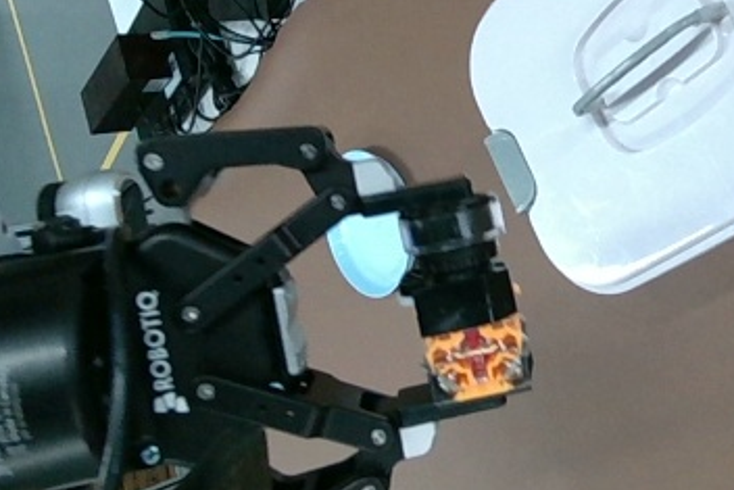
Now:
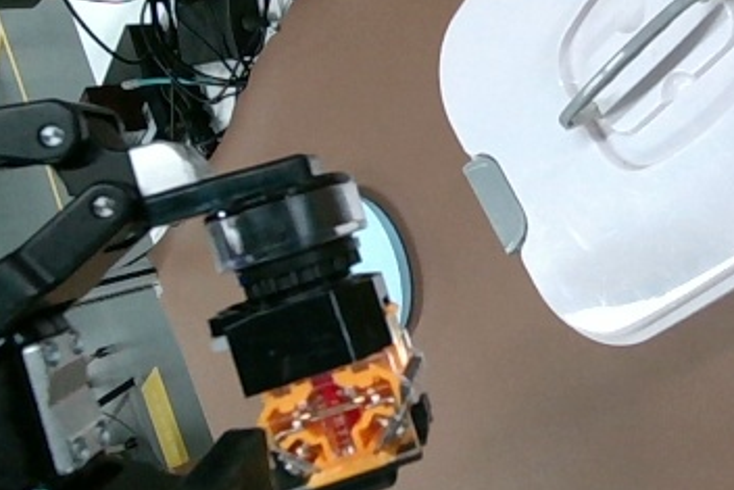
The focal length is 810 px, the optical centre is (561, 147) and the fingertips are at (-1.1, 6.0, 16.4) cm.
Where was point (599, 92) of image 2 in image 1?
[607, 89]
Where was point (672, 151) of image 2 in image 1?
[661, 140]
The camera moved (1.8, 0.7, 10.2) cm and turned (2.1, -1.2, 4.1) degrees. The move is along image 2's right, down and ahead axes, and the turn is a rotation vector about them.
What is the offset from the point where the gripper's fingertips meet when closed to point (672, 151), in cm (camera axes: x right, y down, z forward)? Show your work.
Same point in image 1: (661, 140)
Lens distortion: small, but the parallax is too slight for a reliable depth
Estimated depth ≈ 41.3 cm
Right of the camera = (x - centre x) · depth / focal length = (672 - 561) · 41.3 / 810 = 5.7 cm
Down from the camera = (y - centre y) · depth / focal length = (151 - 147) · 41.3 / 810 = 0.2 cm
Offset = (right, down, depth) - fingertips = (5.7, 0.2, 41.3) - (-1.1, 6.0, 16.4) = (6.8, -5.8, 24.9) cm
Between the fingers? no
